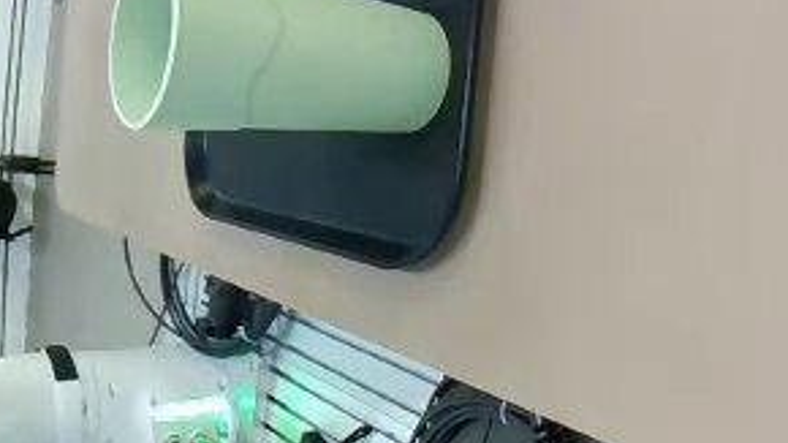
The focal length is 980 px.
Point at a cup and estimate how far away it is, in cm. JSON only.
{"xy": [218, 44], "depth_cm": 42.0}
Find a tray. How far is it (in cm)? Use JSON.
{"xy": [370, 199], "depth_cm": 56.3}
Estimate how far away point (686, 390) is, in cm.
36.7
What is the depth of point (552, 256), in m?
0.43
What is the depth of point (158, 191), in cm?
84.7
